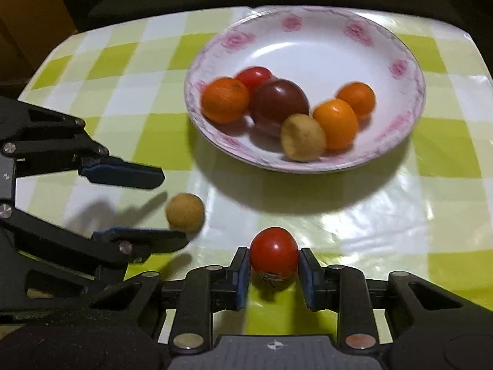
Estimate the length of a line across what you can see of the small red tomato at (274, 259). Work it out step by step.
Real size: about 2.6 cm
Endpoints: (274, 227), (274, 279)
Size in the image = 279 - 227 = 52 px
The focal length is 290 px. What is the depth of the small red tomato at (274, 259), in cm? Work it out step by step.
Depth = focal length * real size / size in the image = 290 * 2.6 / 52 = 14.5 cm
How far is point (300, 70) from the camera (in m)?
0.24
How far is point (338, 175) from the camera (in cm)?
20.0
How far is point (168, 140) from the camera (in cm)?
22.5
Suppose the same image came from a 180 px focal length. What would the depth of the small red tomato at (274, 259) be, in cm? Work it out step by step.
Depth = focal length * real size / size in the image = 180 * 2.6 / 52 = 9.0 cm
